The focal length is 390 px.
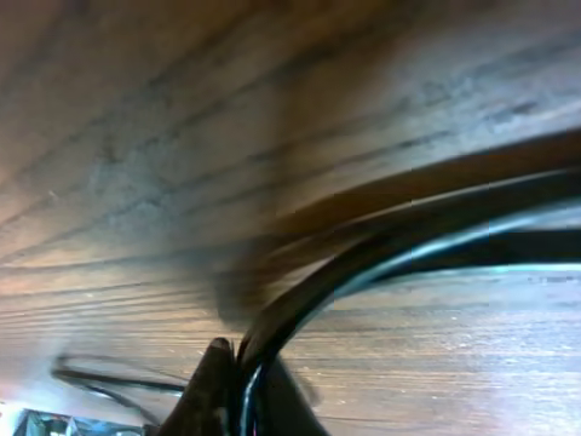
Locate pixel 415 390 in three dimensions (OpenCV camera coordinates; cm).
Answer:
(4.2, 5.8, 13.6)

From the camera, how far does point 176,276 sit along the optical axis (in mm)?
82

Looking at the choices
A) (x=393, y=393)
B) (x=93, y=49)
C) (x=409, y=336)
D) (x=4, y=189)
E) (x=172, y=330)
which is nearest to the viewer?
(x=93, y=49)

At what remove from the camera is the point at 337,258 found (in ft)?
0.218

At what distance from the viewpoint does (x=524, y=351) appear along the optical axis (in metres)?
0.092

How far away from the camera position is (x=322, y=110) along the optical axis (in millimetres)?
41

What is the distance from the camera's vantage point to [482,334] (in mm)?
87

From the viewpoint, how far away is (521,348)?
0.090 metres

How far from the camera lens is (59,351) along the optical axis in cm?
17.4

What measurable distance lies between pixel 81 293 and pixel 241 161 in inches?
2.98

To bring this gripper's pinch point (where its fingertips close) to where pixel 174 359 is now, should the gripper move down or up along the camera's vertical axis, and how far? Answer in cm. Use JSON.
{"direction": "down", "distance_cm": 2.1}

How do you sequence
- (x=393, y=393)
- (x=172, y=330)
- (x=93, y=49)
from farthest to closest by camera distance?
(x=393, y=393)
(x=172, y=330)
(x=93, y=49)

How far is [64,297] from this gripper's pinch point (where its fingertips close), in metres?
0.056

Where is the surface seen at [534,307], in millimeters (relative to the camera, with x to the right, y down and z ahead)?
(43, 16, 73)

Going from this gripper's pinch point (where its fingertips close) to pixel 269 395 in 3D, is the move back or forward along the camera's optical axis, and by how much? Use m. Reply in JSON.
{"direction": "back", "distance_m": 0.028}

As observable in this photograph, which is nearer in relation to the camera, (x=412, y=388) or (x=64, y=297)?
(x=64, y=297)

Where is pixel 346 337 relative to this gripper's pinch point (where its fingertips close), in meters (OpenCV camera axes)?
(0.023, -0.005, 0.005)

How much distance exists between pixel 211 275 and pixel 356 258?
0.031 metres

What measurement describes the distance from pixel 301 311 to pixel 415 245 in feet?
0.087

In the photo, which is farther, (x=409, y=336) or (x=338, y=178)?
(x=409, y=336)

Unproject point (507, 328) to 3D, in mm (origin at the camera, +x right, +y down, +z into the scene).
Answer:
(43, 22, 82)

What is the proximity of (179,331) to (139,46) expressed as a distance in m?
0.097

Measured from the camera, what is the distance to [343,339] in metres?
0.102

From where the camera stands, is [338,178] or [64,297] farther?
[64,297]

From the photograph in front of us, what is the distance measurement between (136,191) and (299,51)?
34 mm

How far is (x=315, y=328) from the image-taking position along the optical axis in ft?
0.319

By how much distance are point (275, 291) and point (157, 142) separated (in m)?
0.044
